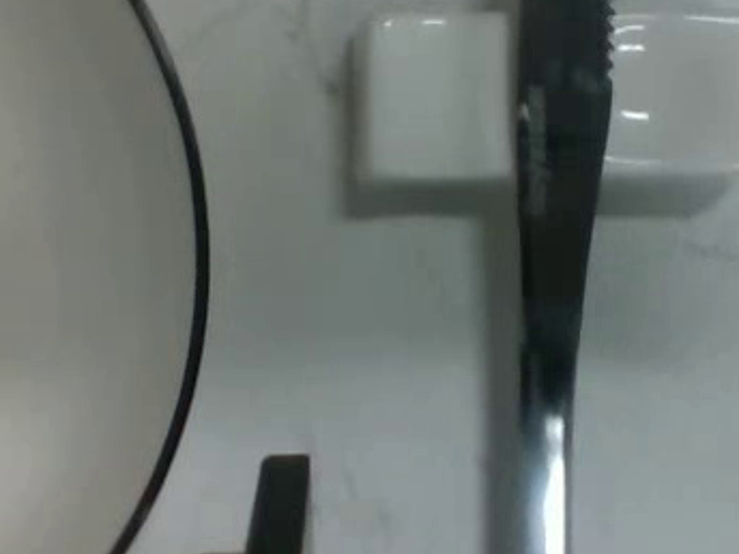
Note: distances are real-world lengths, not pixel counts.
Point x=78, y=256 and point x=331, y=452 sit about 6.0 cm from each other.
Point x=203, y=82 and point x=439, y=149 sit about 4.8 cm from each other.
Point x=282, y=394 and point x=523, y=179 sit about 6.1 cm from each other.
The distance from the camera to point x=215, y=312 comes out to 24.6 cm.
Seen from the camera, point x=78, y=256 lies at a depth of 24.2 cm.
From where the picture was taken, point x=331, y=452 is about 24.7 cm away.
